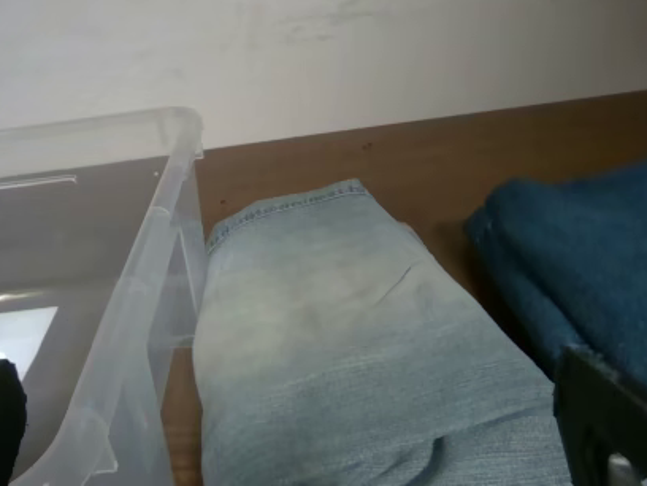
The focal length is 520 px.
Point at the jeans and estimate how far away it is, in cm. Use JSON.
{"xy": [368, 385], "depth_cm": 24.5}
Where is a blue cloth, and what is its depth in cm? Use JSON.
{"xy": [628, 253], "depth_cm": 28.5}
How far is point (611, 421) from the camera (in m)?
0.08
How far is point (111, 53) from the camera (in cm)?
56.7
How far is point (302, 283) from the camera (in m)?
0.32
